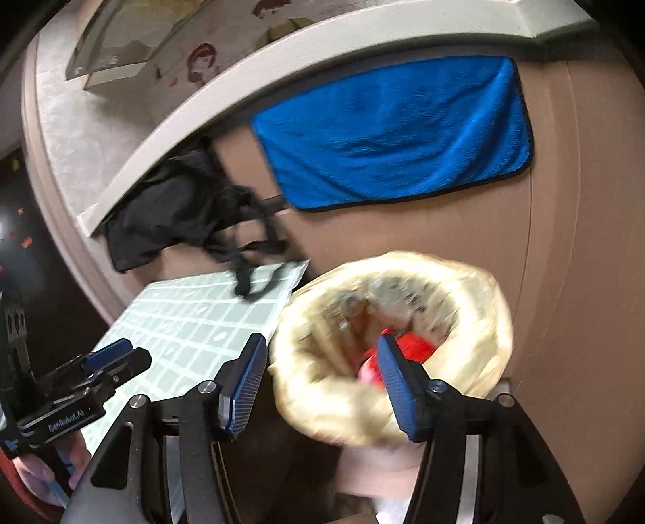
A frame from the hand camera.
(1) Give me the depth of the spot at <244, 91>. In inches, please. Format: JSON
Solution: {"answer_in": 9.9}
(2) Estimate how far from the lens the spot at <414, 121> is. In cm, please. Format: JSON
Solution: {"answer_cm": 23.3}
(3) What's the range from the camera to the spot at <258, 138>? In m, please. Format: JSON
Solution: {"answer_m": 0.302}
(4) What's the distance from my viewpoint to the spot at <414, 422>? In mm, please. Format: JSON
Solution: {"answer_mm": 63}
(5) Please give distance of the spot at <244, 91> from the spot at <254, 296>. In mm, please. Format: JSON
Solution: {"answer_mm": 310}
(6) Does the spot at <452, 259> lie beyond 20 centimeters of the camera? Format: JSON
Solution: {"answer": true}
